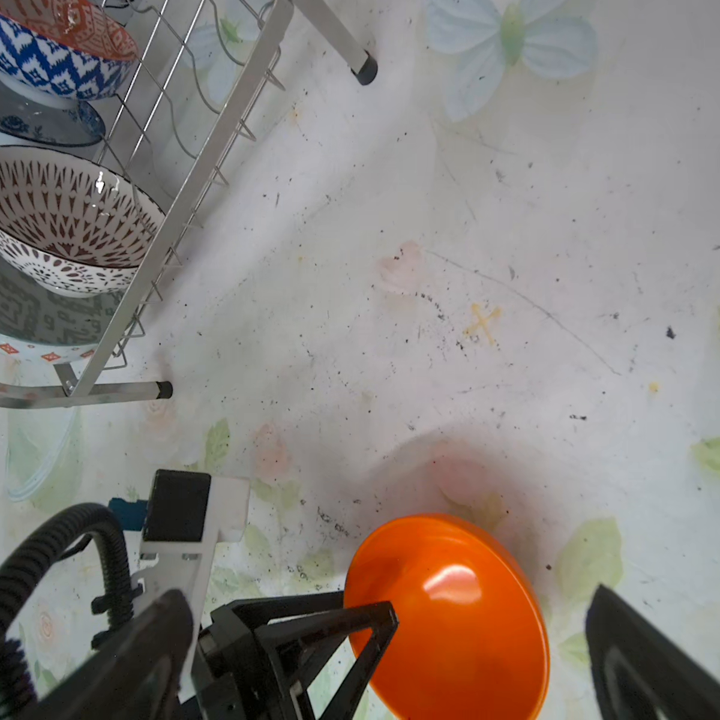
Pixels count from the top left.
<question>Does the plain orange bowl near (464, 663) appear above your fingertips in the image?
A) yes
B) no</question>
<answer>B</answer>
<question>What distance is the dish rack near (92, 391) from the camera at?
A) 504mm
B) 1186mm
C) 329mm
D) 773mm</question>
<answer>C</answer>
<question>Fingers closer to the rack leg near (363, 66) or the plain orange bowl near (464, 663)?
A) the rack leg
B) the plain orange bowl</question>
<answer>B</answer>
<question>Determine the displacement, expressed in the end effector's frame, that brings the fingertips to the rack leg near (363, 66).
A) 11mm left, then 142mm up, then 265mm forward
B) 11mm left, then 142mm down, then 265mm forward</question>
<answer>A</answer>
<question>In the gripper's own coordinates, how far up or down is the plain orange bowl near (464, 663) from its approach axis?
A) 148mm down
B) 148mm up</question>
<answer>A</answer>
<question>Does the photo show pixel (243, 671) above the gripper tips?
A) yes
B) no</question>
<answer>B</answer>
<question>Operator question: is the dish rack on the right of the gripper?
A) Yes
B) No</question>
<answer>B</answer>
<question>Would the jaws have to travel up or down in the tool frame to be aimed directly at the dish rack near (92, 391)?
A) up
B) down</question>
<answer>B</answer>
